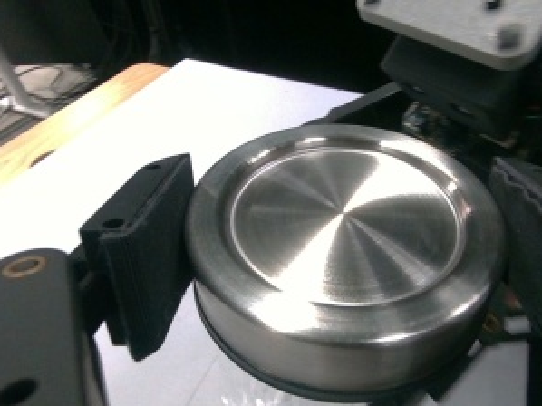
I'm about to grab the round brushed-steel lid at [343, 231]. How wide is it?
69 millimetres.
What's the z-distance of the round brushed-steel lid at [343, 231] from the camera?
93 millimetres.
